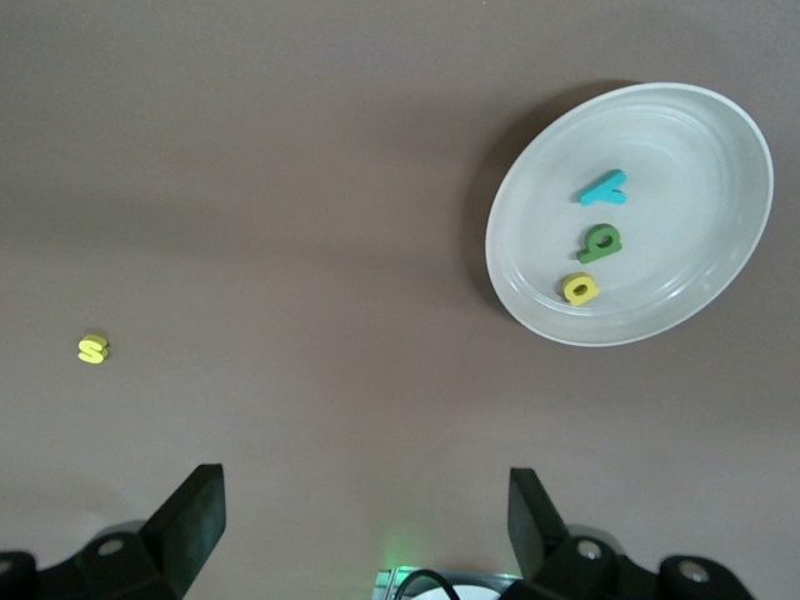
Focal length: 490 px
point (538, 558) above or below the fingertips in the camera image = below
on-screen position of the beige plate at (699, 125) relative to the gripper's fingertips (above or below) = above
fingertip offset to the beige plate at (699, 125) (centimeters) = 20.6 to the right, 15.7 up, 16.7 forward
